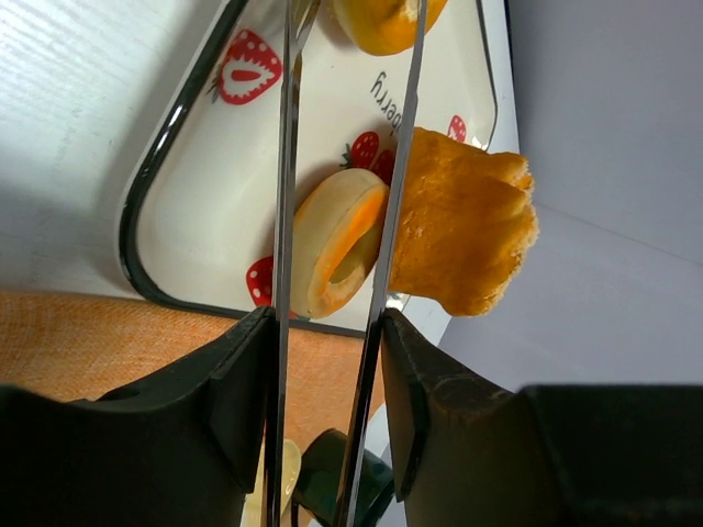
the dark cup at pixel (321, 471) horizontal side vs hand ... left
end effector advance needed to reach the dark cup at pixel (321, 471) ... 0.032 metres
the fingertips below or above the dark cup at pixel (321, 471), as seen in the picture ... above
